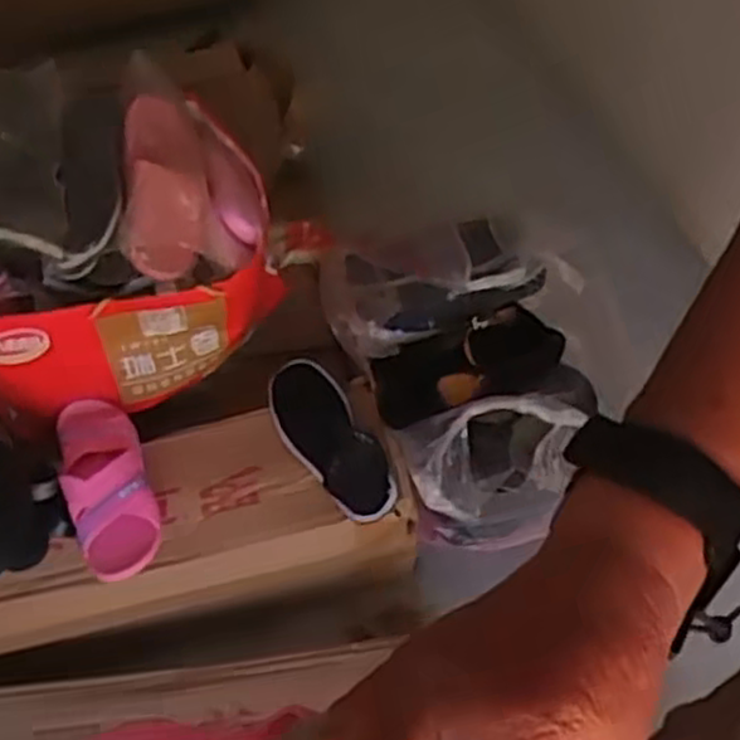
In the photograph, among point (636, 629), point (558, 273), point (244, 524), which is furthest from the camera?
point (558, 273)

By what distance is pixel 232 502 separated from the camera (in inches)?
43.29

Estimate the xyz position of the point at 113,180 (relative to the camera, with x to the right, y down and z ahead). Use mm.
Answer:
(-286, -208, 1021)

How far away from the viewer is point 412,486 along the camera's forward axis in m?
1.173

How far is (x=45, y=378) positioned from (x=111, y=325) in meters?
0.111

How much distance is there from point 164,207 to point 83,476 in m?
0.315

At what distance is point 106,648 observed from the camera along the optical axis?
1.224 meters

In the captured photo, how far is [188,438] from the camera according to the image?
1129 millimetres

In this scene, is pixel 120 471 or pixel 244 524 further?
pixel 244 524

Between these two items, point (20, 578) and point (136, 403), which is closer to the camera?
point (20, 578)

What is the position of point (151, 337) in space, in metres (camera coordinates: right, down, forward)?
(-0.268, -0.037, 1.107)

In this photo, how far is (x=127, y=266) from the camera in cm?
104.1

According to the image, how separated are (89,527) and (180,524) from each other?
0.412ft

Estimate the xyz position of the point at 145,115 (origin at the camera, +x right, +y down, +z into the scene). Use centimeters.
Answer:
(-25.8, -28.8, 105.7)

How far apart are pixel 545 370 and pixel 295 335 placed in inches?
15.72

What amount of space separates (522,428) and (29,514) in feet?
1.984

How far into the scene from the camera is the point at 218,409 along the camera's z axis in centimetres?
132.1

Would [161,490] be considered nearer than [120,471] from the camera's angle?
No

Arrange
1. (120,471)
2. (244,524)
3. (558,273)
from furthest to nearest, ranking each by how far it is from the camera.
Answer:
1. (558,273)
2. (244,524)
3. (120,471)

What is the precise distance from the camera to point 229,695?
1057 millimetres

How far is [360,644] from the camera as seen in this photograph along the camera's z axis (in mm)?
1086

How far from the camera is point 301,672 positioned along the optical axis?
42.27 inches

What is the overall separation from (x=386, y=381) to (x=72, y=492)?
1.298 feet
